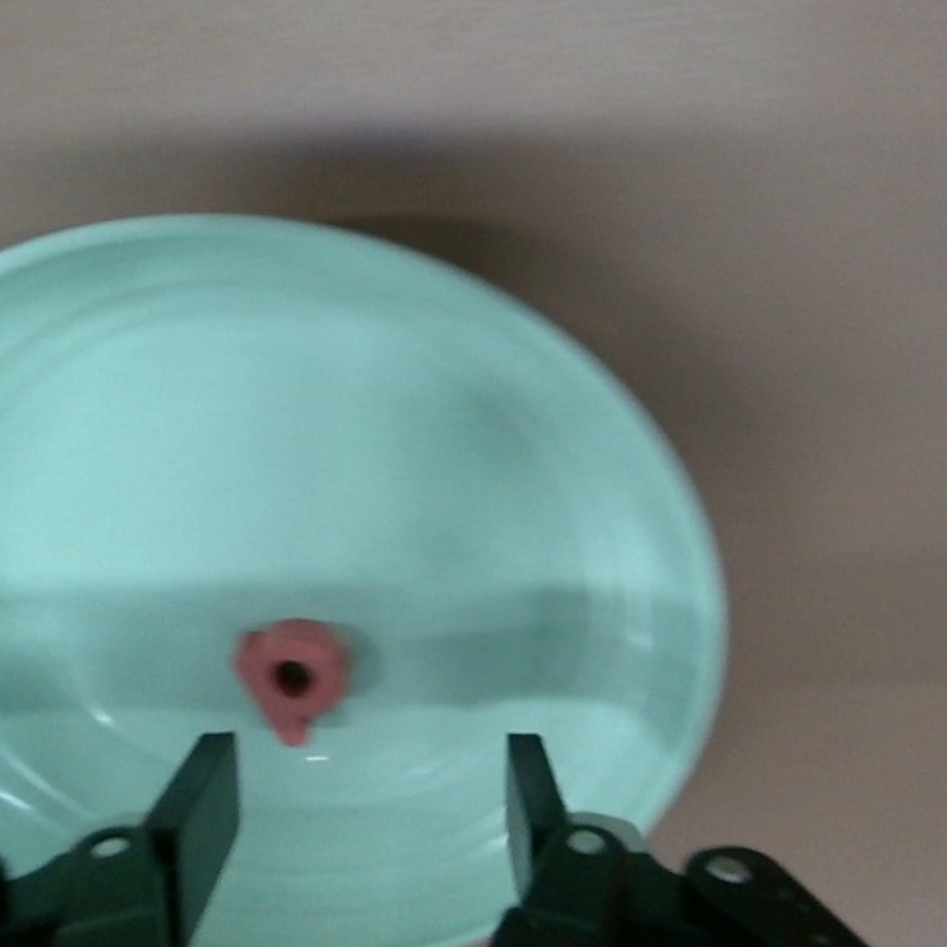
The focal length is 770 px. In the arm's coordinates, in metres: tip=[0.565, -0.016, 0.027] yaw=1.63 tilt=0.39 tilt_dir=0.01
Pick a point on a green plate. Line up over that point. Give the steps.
Green plate: at (150, 438)
Going straight down, the gripper lands at: (378, 680)
Offset right in the picture ≈ -0.046 m
Offset up in the picture ≈ 0.065 m
Picture right, in the arm's axes = (cos(yaw), sin(yaw)) = (cos(1.63), sin(1.63)) = (-0.059, 0.998)
Picture up, in the arm's axes = (-sin(yaw), cos(yaw)) = (-0.998, -0.059)
Move = offset right × picture right + offset up × picture up = -0.046 × (-0.059, 0.998) + 0.065 × (-0.998, -0.059) = (-0.062, -0.050) m
Goal = tip + move = (0.565, -0.016) + (-0.062, -0.050) = (0.503, -0.066) m
Distance to move = √((-0.062)² + (-0.050)²) = 0.080 m
Lined up before moving (within 0.02 m)? 0.080 ≥ 0.02, so no
